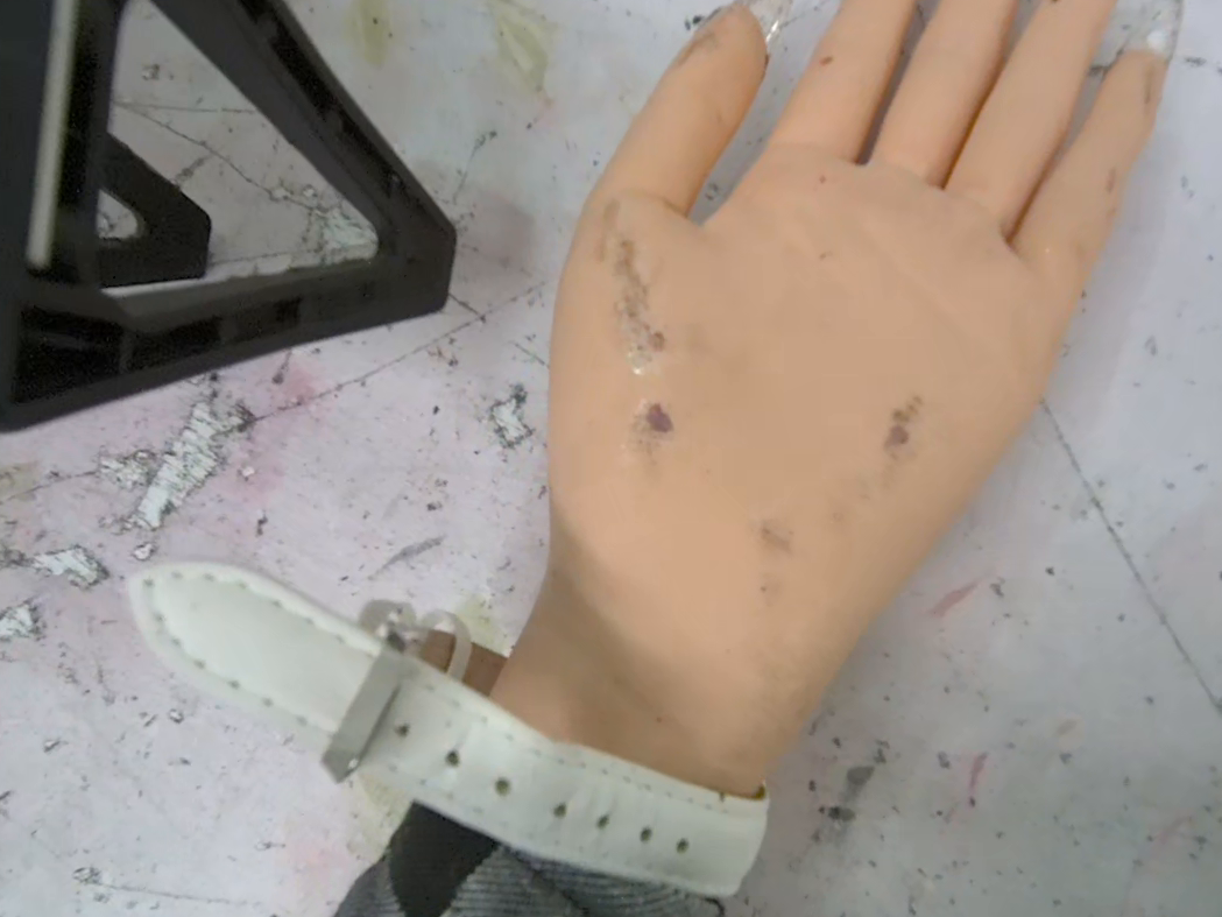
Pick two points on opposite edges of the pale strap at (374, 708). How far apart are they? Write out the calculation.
Real size ≈ 8.8 cm
Edge pixels: (133, 601), (745, 873)
Apparent size = √((745 − 133)² + (873 − 601)²) = 670 px
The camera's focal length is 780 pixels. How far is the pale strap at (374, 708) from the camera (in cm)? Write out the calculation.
Depth = focal length × real size ÷ apparent size = 780 × 8.8 ÷ 670 = 10.2 cm
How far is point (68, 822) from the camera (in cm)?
17.1
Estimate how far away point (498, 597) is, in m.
0.167
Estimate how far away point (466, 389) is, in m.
0.178
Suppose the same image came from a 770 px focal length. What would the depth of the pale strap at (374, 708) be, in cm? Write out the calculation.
Depth = focal length × real size ÷ apparent size = 770 × 8.8 ÷ 670 = 10.1 cm
